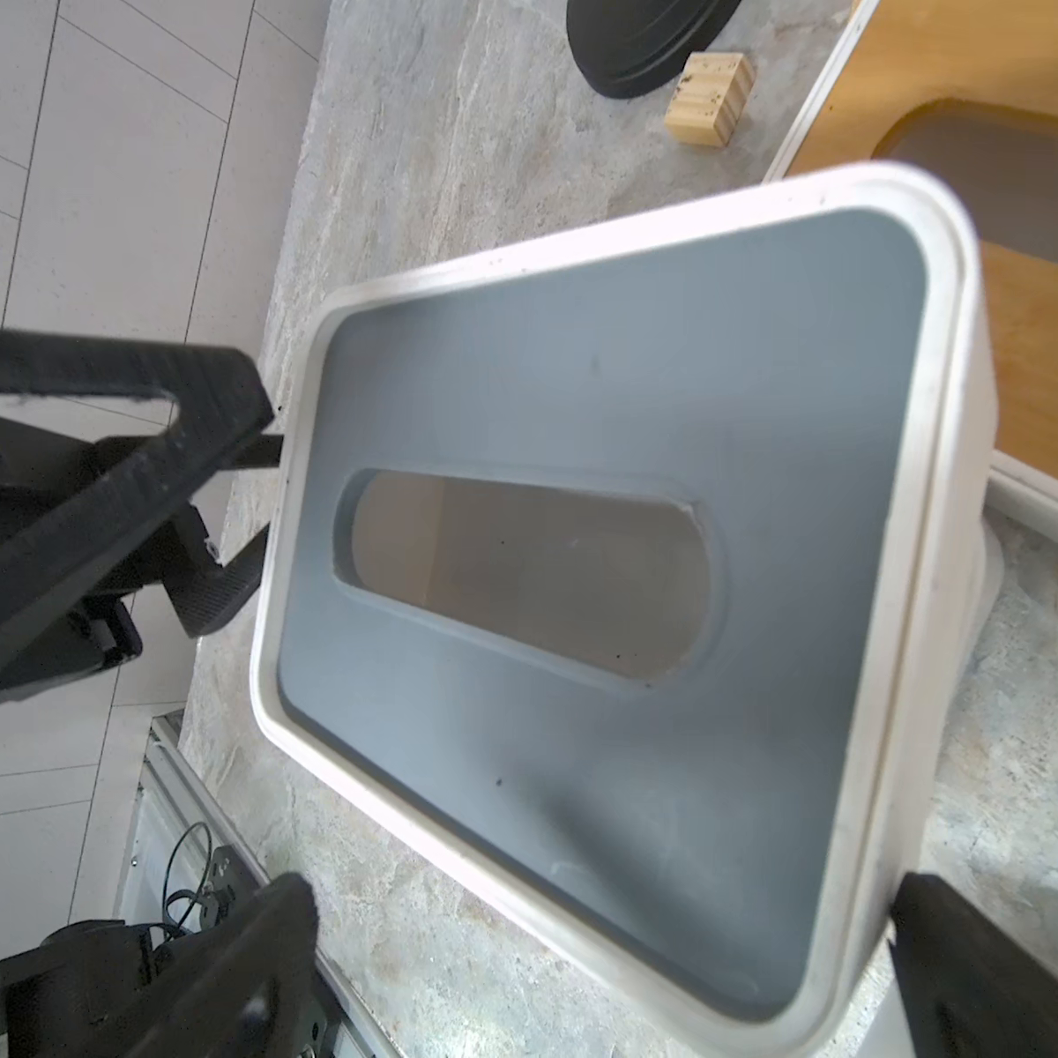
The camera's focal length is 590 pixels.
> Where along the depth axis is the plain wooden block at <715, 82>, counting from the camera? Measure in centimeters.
26.7
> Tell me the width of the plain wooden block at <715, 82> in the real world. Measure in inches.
1.3
